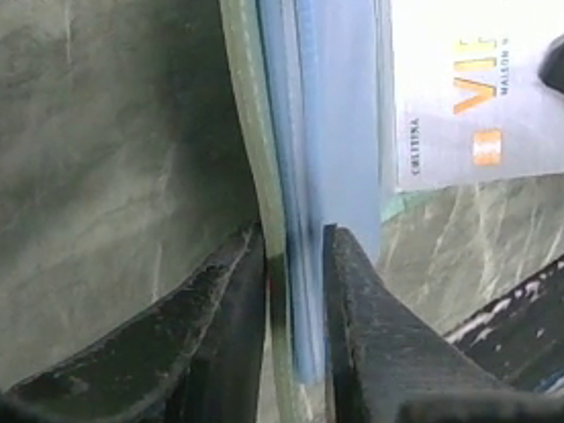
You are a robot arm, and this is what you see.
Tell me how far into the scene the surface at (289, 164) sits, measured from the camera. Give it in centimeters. 15.9 centimeters, roughly.
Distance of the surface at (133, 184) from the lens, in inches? It's about 6.9 inches away.
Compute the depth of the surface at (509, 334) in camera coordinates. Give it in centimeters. The surface at (509, 334) sits about 32.0 centimeters away.
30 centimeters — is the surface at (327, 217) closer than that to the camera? yes
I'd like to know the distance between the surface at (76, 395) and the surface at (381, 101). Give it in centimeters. ~14.9 centimeters
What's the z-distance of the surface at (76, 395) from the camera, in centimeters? I'd estimate 7.7 centimeters.
